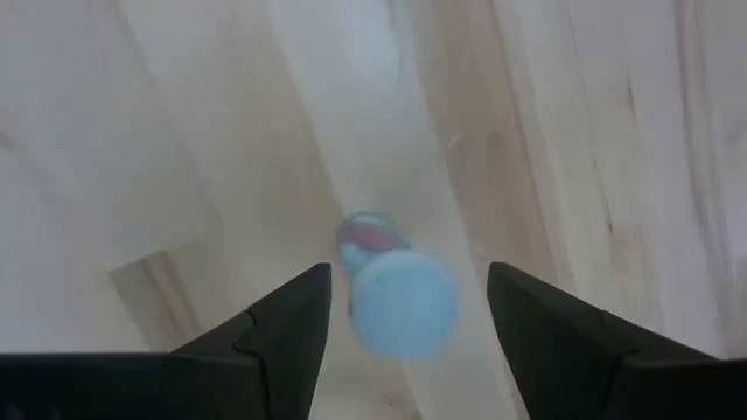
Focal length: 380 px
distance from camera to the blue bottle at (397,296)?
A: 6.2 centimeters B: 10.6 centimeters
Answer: B
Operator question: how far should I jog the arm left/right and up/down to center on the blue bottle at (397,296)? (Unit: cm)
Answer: Left: 0.4 centimeters, down: 0.4 centimeters
